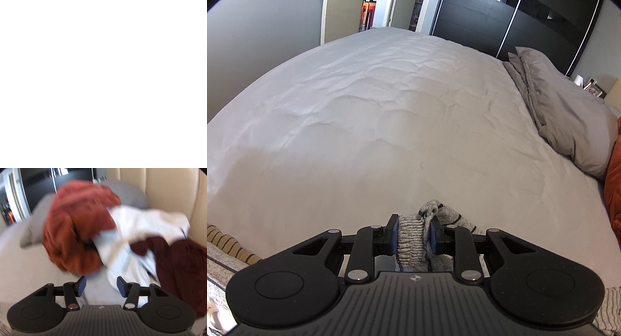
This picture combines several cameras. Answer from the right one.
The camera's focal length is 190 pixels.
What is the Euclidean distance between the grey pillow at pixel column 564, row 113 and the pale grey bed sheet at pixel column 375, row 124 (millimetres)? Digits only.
632
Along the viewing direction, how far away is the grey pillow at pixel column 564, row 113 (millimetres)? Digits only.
512
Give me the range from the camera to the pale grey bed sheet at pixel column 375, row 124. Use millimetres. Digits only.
351
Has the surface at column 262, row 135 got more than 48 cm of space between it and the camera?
no
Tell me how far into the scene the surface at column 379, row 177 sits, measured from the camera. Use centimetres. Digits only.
27.9
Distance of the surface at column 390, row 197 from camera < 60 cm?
yes
